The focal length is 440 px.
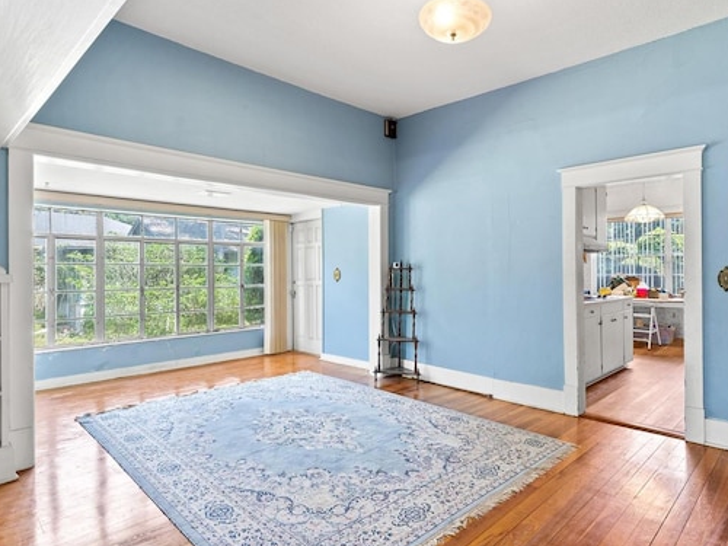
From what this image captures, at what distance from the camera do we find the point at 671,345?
7.33 m

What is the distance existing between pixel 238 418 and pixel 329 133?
121 inches

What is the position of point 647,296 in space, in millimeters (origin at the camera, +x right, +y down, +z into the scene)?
(4846, 396, 7457)

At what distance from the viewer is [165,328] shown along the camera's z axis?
259 inches

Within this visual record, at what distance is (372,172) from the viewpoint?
5.36m

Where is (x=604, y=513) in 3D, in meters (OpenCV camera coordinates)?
(1.30, 1.30, 2.37)

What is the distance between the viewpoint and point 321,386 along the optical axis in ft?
16.4

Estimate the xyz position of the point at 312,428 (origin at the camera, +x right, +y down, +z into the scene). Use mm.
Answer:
(-419, 1275, 3668)

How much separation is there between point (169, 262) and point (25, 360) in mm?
3748

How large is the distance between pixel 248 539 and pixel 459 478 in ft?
4.24

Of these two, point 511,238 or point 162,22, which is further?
point 511,238

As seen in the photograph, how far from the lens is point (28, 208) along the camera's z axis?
3143 millimetres

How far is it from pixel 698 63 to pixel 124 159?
14.7 ft

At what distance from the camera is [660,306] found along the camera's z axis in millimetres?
7271

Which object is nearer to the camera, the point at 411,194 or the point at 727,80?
the point at 727,80

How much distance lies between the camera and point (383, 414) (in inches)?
157

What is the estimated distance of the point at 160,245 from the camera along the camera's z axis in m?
6.64

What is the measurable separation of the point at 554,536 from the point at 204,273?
20.2 ft

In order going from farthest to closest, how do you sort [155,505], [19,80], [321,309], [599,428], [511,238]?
[321,309] → [511,238] → [599,428] → [155,505] → [19,80]

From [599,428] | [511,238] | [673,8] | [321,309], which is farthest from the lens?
[321,309]

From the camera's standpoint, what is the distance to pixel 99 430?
373 centimetres

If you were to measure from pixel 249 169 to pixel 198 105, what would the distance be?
68 cm

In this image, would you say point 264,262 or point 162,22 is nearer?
point 162,22
